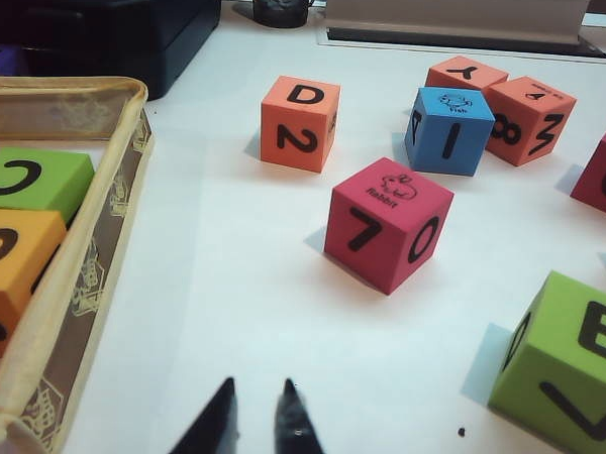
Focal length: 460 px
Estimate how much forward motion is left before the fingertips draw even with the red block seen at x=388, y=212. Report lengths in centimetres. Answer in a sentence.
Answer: Along the tool axis, the red block seen at x=388, y=212 sits beyond the tool tip by 15.1 centimetres.
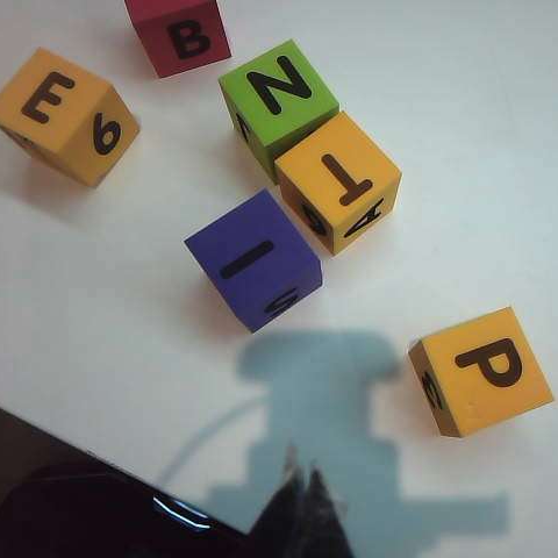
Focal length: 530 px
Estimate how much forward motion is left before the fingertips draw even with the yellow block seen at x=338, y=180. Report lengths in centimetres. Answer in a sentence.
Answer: Along the tool axis, the yellow block seen at x=338, y=180 sits beyond the tool tip by 20.8 centimetres.
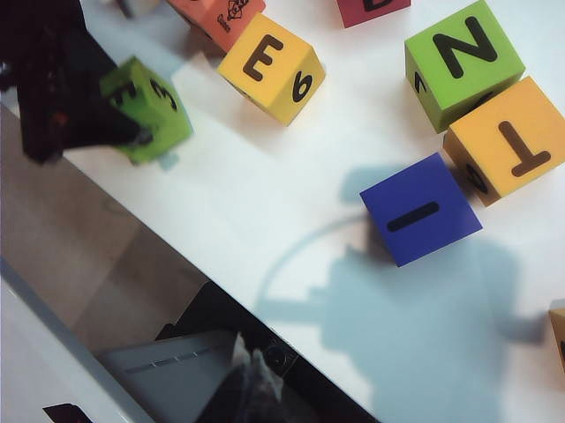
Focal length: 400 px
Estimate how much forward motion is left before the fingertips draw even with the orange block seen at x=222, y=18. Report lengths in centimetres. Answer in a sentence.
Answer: Along the tool axis, the orange block seen at x=222, y=18 sits beyond the tool tip by 27.5 centimetres.
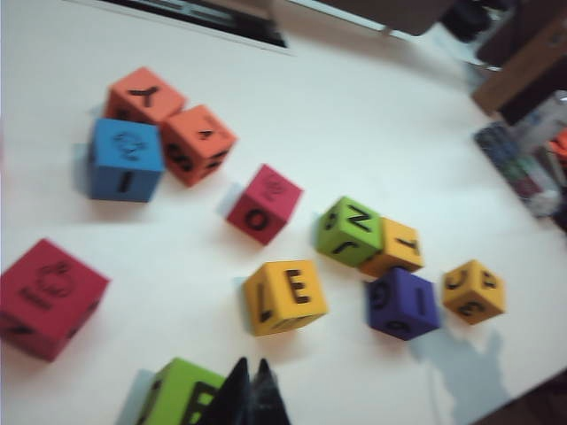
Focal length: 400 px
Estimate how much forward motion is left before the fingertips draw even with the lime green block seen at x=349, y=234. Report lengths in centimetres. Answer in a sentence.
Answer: Along the tool axis, the lime green block seen at x=349, y=234 sits beyond the tool tip by 28.7 centimetres.
